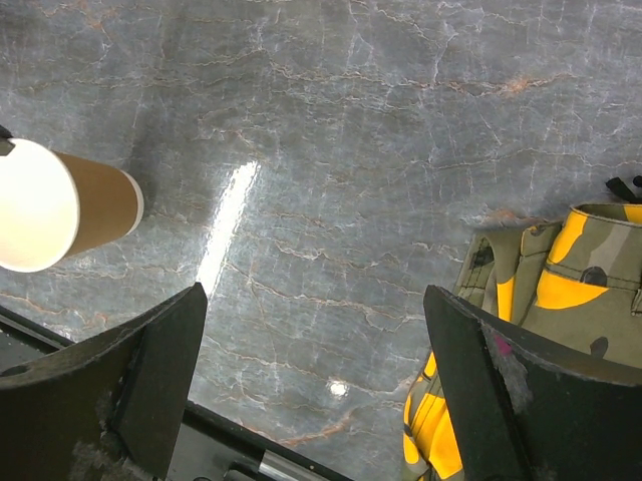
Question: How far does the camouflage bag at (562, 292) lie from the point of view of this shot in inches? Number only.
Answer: 10.6

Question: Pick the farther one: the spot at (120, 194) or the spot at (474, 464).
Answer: spot at (120, 194)

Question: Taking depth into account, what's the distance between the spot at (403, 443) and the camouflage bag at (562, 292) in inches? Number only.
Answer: 7.2

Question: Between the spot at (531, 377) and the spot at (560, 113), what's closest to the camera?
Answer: spot at (531, 377)

